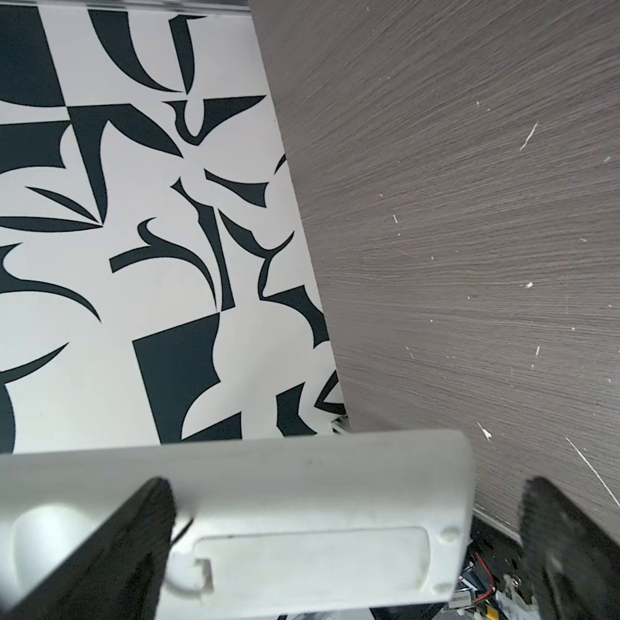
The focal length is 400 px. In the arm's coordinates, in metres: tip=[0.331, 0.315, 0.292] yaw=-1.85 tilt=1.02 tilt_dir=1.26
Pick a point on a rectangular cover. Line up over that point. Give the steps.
Rectangular cover: at (309, 558)
Where the gripper would land: (431, 443)
Gap right in the picture ≈ -0.004 m
Gap up in the picture ≈ -0.021 m
Picture right, in the arm's axes = (cos(yaw), sin(yaw)) = (cos(-1.85), sin(-1.85)) = (-0.276, -0.961)
Picture up, in the arm's axes = (-sin(yaw), cos(yaw)) = (0.961, -0.276)
Move = gap right × picture right + gap up × picture up = -0.004 × (-0.276, -0.961) + (-0.021) × (0.961, -0.276) = (-0.019, 0.010) m
Target = tip + move = (0.331, 0.315) + (-0.019, 0.010) = (0.312, 0.325) m
Distance to move = √((-0.019)² + 0.010²) = 0.021 m
Lined up before the move (within 0.02 m)? 0.021 ≥ 0.02, so no
